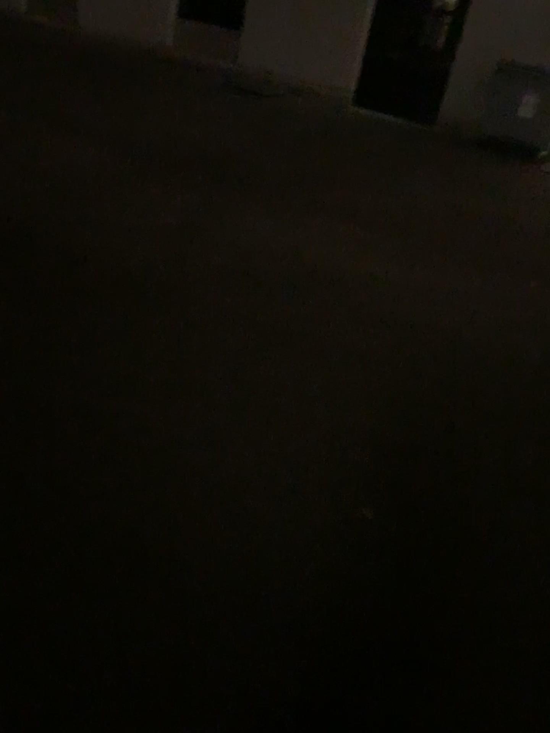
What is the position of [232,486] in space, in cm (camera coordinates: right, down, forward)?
(-15, 45, 214)

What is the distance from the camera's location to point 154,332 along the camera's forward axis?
3084 millimetres

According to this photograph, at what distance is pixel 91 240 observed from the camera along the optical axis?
13.2 ft

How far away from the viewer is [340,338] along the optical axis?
3.32m

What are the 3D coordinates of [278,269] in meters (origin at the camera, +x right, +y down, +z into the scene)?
(0.03, -0.60, 4.09)

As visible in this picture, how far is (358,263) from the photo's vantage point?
14.5ft

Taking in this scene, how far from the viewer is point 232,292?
144 inches

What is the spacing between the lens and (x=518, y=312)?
4.05m

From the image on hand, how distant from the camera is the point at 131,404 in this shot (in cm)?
251

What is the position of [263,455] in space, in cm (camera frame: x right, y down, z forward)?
(-4, 37, 233)

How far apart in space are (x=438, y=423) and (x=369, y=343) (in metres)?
0.74

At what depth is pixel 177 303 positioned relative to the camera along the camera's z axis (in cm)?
341

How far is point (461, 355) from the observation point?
3.34 meters

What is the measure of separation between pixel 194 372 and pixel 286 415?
19.6 inches
